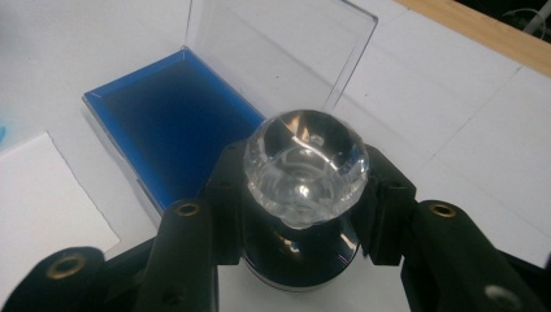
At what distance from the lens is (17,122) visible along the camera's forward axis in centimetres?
20.1

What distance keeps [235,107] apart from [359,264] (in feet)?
0.412

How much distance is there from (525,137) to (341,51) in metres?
0.159

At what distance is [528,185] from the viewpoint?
187mm

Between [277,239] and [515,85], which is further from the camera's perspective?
[515,85]

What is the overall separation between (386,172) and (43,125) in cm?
23.2

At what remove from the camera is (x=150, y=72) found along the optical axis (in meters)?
0.212

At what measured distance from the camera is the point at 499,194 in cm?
18.2

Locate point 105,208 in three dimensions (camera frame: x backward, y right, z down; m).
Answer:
(-0.167, -0.101, 0.031)

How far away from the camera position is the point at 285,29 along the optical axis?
0.901 ft

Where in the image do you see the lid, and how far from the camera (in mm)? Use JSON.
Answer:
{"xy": [280, 59], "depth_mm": 249}

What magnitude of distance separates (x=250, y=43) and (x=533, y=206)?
0.803 feet

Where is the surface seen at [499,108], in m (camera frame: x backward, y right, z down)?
(-0.226, 0.182, -0.038)

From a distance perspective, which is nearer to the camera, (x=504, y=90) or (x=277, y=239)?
(x=277, y=239)

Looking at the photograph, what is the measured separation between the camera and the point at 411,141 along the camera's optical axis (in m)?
0.203

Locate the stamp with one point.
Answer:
(303, 170)

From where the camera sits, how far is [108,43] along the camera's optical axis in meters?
0.254

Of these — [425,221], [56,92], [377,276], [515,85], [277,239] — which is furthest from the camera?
[515,85]

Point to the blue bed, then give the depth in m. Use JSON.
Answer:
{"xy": [173, 122], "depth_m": 0.187}

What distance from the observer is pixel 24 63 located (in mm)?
236
